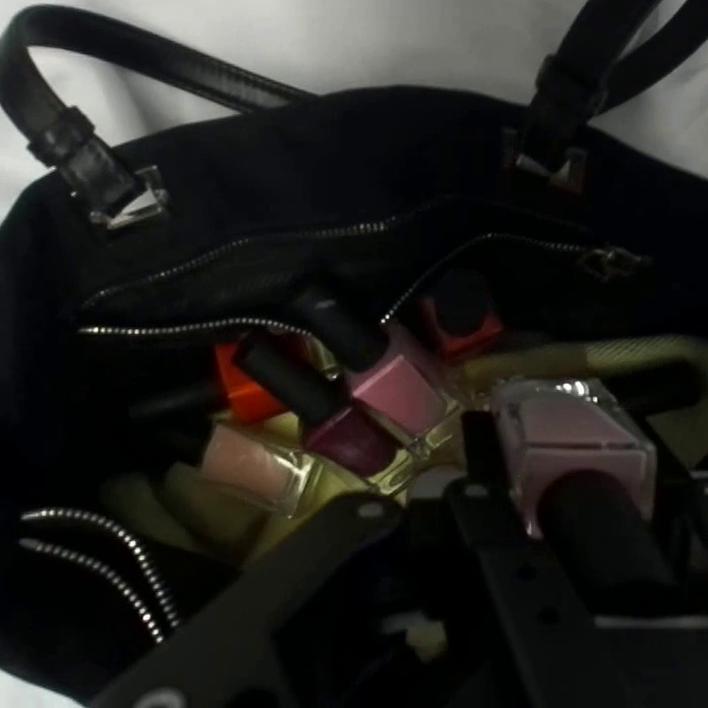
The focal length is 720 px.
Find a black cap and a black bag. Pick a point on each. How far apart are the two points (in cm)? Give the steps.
Black cap: pixel (353, 337), depth: about 24.2 cm
Black bag: pixel (156, 247), depth: about 23.0 cm
Gap across the image: about 6.8 cm
Depth gap = 24.2 - 23.0 = 1.2 cm
Distance = sqrt(gap across the image^2 + depth gap^2) = sqrt(6.8^2 + 1.2^2) = 6.9 cm
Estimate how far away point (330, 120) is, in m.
0.211
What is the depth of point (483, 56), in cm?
26.7
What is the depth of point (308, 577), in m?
0.102
